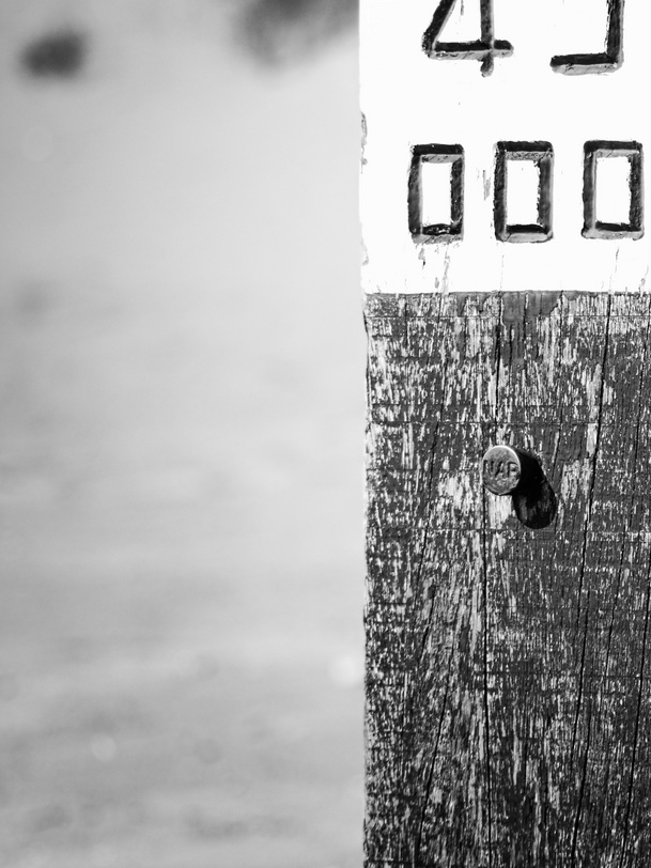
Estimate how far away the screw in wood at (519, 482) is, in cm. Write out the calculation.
Edges: (486, 450), (554, 516)
Actual size ≈ 4.9 cm
Size in the image = sqrt((554 - 486)^2 + (516 - 450)^2) = 95 px
Focal length ≈ 10940 px
Distance from the camera = focal length * actual size / size in the image = 10940 * 4.9 / 95 = 564.3 cm
